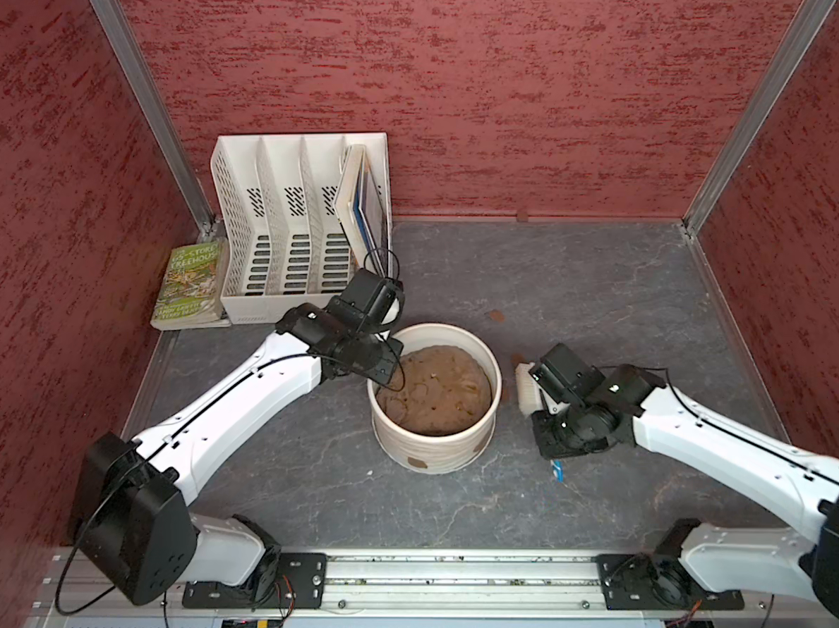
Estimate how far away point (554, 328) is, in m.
1.05
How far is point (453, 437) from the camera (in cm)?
72.5
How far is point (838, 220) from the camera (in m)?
0.84
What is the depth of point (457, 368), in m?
0.85
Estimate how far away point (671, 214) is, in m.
1.27
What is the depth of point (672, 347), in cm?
101.9
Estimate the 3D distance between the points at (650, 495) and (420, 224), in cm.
73.1
